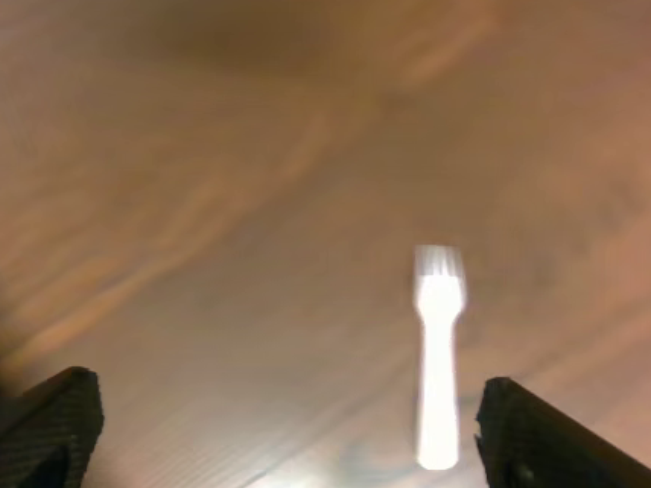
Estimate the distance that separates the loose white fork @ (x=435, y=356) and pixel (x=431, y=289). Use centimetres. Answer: Looks like 4.8 cm.
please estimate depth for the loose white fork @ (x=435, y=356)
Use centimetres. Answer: Approximately 36.7 cm.
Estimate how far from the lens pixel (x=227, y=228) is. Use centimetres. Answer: 36.4 cm from the camera.
